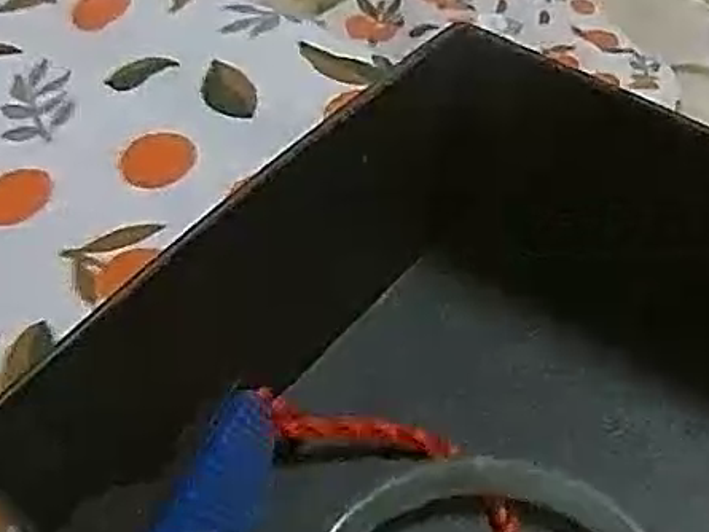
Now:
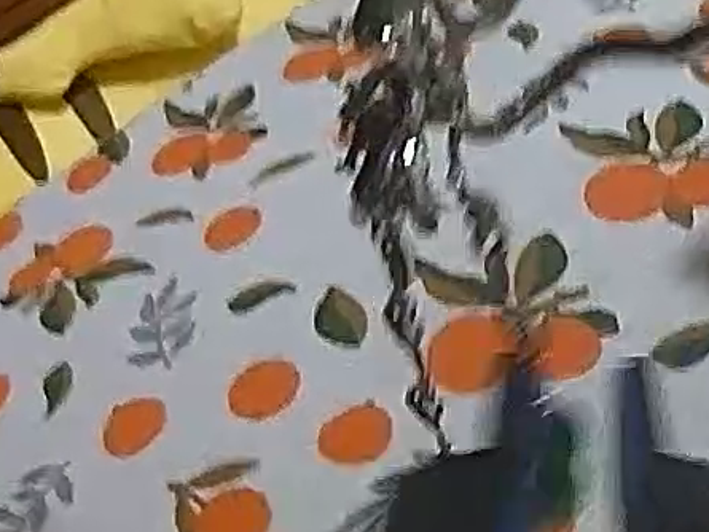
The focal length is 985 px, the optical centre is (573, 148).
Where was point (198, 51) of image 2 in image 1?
out of view
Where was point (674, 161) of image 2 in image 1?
hidden
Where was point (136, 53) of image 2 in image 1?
out of view
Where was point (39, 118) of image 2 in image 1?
out of view
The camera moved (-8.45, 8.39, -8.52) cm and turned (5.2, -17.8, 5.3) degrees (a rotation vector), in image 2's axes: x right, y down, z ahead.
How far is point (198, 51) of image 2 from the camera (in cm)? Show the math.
Match in image 1: out of view, so can't triangulate
Estimated depth ≈ 66.1 cm
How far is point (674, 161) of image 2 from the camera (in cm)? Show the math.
Match in image 1: hidden, so can't triangulate
Estimated depth ≈ 28.6 cm
